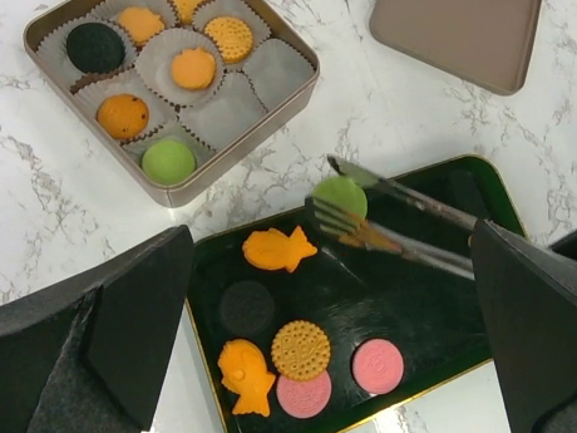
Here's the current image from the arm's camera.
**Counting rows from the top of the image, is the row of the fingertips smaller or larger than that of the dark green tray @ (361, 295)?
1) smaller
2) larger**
1

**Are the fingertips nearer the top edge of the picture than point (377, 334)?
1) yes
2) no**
1

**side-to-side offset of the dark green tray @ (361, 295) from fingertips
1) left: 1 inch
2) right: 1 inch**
2

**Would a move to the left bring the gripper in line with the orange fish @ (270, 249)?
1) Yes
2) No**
1

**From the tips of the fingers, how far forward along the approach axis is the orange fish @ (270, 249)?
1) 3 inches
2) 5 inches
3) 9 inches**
2

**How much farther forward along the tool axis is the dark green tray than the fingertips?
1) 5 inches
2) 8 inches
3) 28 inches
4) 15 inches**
1

